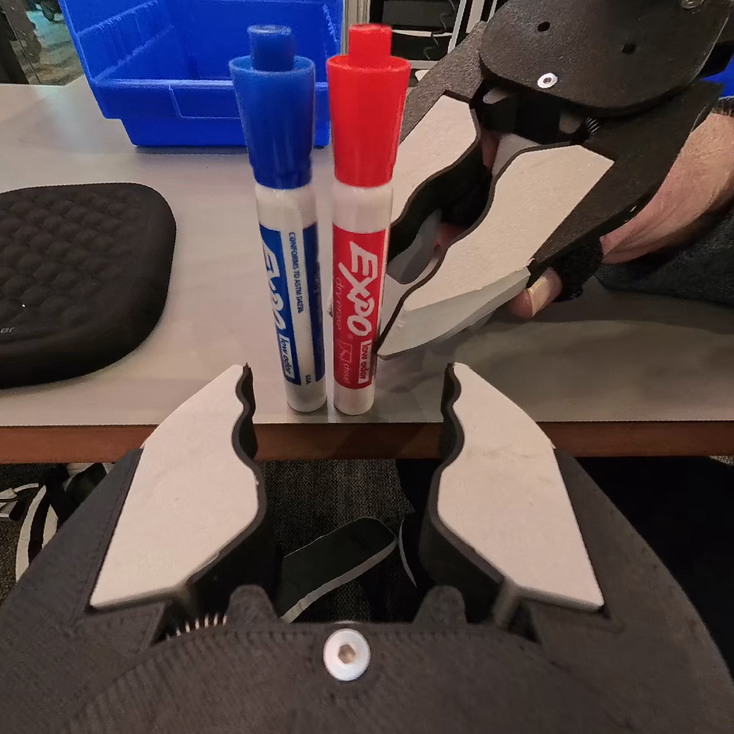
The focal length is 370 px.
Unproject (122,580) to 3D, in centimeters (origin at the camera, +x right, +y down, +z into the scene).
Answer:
(-4.1, 3.6, 5.6)

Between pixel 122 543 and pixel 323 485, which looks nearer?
pixel 122 543

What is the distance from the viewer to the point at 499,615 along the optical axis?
0.198 feet

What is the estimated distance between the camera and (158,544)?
6.2cm

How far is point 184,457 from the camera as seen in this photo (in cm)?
8.1

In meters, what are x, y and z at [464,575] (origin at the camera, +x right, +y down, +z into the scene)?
(0.017, 0.038, 0.064)

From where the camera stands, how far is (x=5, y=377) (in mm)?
156

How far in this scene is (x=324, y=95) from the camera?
0.340 meters

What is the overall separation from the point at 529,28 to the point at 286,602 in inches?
27.08

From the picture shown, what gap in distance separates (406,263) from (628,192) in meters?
0.087

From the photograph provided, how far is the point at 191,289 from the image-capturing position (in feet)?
0.720

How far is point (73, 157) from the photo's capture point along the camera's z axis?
340 mm

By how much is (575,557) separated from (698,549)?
0.211 meters

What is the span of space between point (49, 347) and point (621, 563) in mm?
213

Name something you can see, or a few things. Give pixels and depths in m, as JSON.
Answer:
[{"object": "blue marker", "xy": [284, 222], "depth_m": 0.102}, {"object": "tabletop", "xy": [577, 385], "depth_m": 0.186}, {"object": "red marker", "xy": [359, 222], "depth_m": 0.103}]

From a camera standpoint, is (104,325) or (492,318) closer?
(104,325)

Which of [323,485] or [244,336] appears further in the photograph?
[323,485]

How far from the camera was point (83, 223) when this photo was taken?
0.747ft
